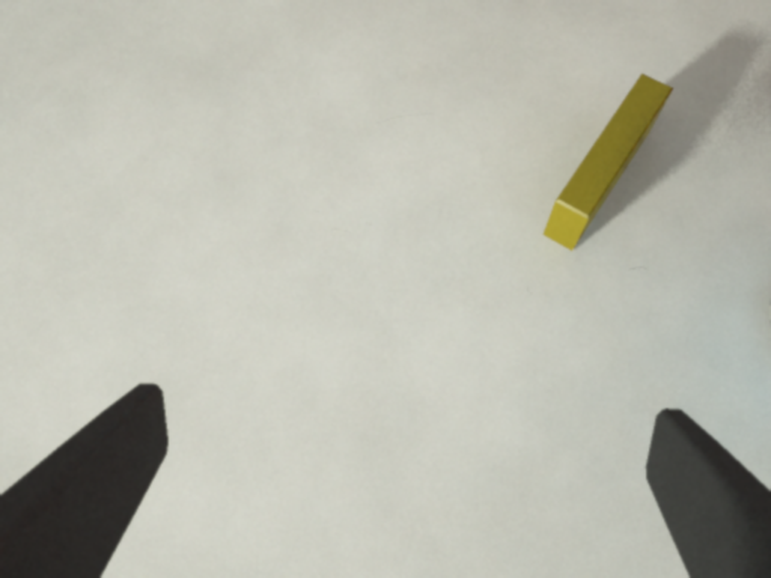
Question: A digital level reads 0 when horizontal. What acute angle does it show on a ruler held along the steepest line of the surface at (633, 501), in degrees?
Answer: about 0°

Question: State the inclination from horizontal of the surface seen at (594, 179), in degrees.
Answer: about 0°

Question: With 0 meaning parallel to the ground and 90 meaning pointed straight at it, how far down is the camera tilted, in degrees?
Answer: about 69°

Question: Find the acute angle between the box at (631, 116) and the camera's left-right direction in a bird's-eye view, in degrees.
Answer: about 55°

